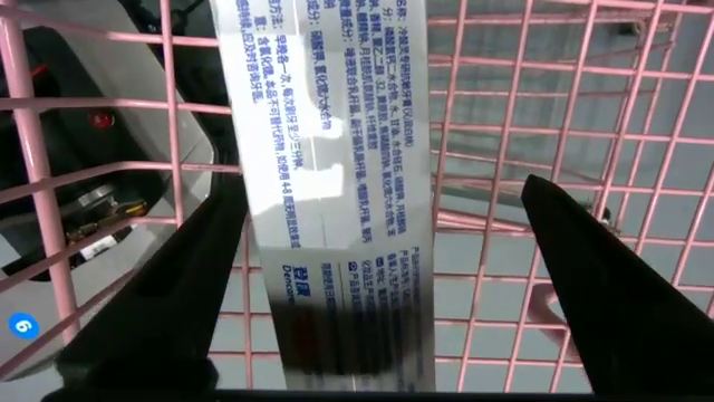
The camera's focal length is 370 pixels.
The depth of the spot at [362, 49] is 7.0 cm.
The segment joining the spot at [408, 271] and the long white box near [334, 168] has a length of 2.9 cm.
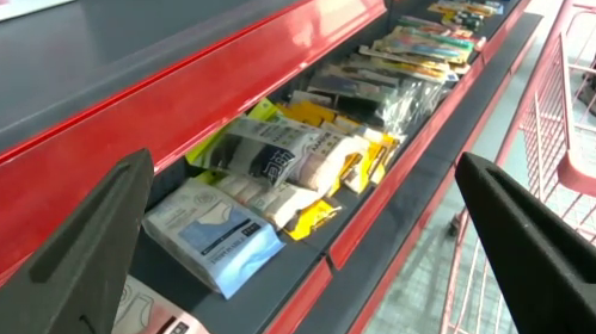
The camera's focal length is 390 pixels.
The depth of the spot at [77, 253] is 8.5 cm.
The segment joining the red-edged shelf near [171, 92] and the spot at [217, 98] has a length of 2.8 cm.
